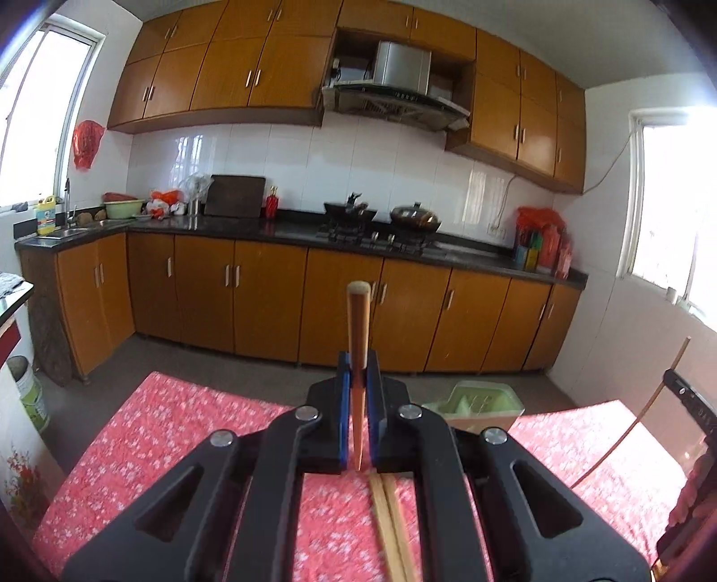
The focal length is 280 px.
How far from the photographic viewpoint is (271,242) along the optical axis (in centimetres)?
125.3

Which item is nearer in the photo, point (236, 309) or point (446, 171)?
point (236, 309)

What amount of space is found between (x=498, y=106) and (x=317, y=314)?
5.502 ft

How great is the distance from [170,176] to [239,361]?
1445 mm

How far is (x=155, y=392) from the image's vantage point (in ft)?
1.18

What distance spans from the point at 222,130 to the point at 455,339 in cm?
206.3

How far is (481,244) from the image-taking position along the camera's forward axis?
189.1 centimetres

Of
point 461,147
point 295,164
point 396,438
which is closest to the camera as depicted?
point 396,438

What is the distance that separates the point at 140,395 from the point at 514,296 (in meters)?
1.73

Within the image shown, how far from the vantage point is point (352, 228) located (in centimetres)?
150.2

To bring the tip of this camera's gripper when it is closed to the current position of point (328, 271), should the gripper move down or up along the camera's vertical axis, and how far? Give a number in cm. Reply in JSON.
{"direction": "up", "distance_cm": 13.3}

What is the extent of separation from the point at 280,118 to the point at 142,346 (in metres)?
1.65

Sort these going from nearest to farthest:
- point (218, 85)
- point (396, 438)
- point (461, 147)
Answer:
point (396, 438), point (218, 85), point (461, 147)

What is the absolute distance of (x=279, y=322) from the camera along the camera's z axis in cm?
139.5

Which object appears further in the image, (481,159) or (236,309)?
(481,159)

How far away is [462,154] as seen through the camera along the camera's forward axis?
1630 millimetres

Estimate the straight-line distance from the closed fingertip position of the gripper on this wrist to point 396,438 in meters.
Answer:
0.07

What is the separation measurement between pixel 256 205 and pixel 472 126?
143.5 centimetres

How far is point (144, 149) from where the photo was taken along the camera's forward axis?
145.9cm

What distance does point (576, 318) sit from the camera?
5.036ft

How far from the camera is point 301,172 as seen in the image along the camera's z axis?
5.457ft

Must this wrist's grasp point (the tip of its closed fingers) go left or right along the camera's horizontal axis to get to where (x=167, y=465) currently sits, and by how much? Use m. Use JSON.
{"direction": "left", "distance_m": 0.252}

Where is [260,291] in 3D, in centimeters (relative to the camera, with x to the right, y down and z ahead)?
(-49.0, -0.5, 132.8)

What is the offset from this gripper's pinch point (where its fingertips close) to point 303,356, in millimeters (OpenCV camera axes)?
(-298, 319, 1348)

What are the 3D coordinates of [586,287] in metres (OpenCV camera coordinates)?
(1.631, -0.036, 1.457)

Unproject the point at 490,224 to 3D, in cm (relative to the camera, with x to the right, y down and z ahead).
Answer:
(99.6, -51.3, 185.9)

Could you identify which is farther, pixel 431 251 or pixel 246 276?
pixel 431 251
